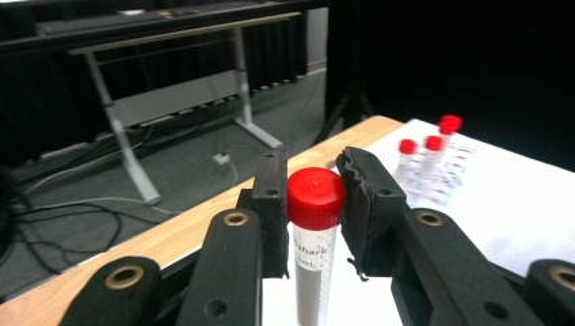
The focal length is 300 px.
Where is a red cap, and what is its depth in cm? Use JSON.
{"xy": [313, 184], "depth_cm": 9.1}
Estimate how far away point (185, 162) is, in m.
1.693
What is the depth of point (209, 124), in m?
2.084
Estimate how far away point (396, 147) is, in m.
0.586
